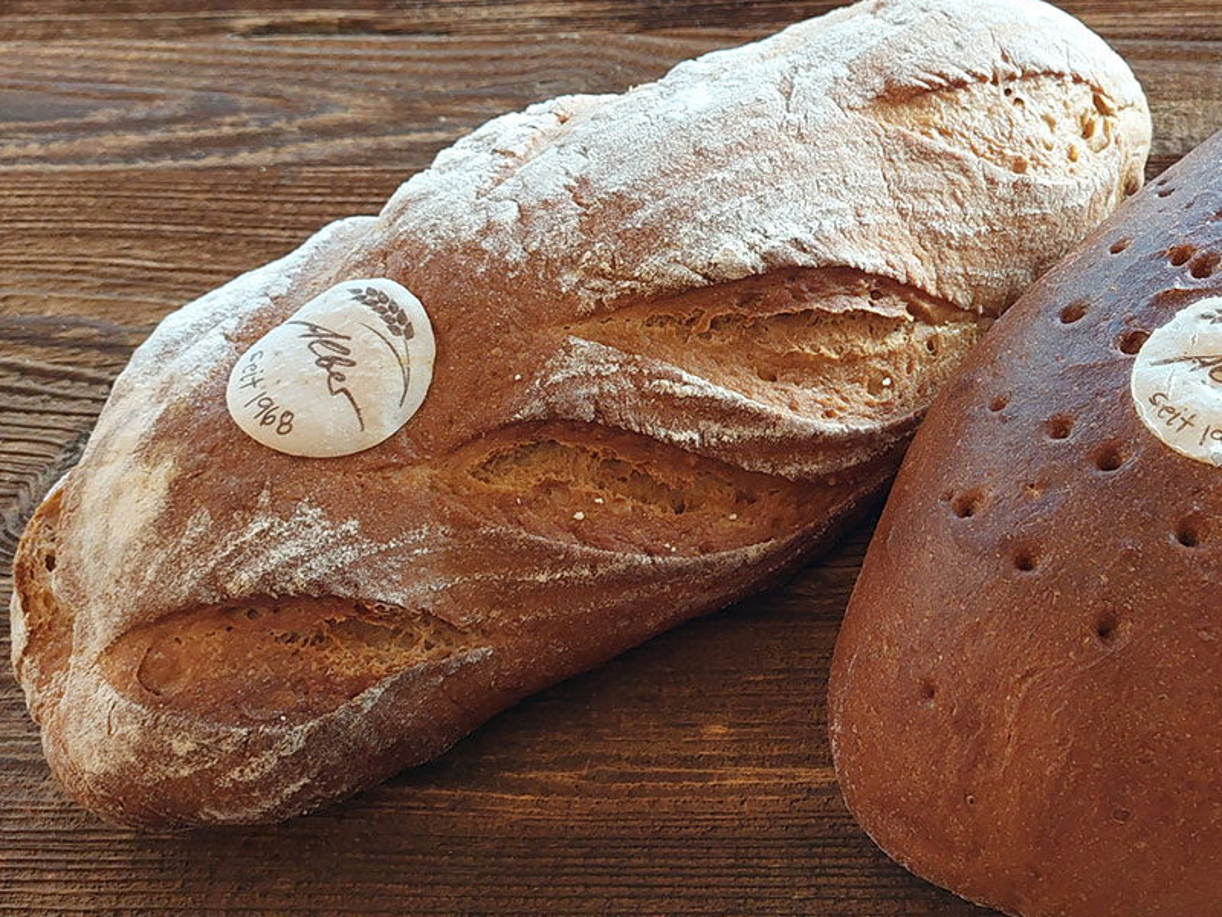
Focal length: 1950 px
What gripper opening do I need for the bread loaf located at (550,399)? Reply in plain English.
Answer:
The real width of the bread loaf located at (550,399) is roughly 11.4 cm.
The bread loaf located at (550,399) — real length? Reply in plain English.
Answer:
The length of the bread loaf located at (550,399) is about 28.0 cm.
